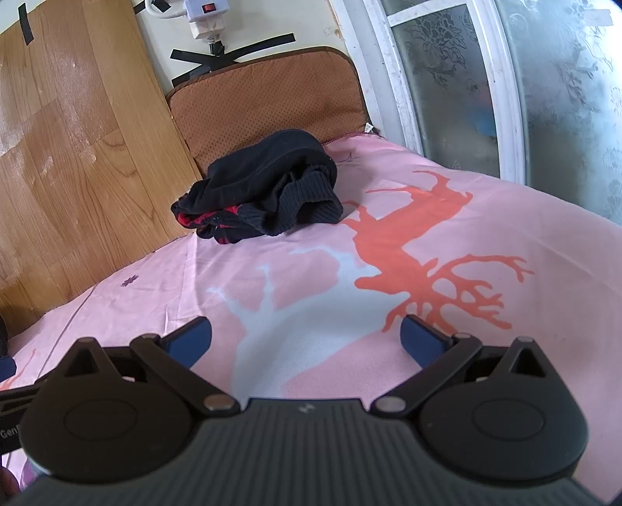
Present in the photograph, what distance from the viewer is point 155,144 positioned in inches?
15.52

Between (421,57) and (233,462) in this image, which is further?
(421,57)

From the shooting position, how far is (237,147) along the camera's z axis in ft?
1.45

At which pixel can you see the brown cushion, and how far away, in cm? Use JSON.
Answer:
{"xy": [264, 101], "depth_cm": 43.2}

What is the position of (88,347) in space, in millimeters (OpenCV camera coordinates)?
(-69, 31, 69)

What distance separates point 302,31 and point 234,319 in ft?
1.67

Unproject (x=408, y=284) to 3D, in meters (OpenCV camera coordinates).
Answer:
(0.065, 0.021, 0.172)

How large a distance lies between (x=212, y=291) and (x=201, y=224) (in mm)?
112

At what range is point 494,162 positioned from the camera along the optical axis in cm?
37.1

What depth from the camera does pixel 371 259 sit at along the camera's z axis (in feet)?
0.69

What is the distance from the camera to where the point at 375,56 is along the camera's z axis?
44.9 centimetres

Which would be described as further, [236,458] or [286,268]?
[286,268]

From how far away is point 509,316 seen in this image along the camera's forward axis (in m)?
0.12

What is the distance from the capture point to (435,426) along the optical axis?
46 millimetres

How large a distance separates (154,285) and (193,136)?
0.805ft

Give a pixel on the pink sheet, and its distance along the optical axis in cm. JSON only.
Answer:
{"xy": [486, 234], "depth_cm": 18.6}

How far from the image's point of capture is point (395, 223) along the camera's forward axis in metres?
0.24

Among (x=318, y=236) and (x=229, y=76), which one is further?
(x=229, y=76)

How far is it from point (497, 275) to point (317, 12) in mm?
551
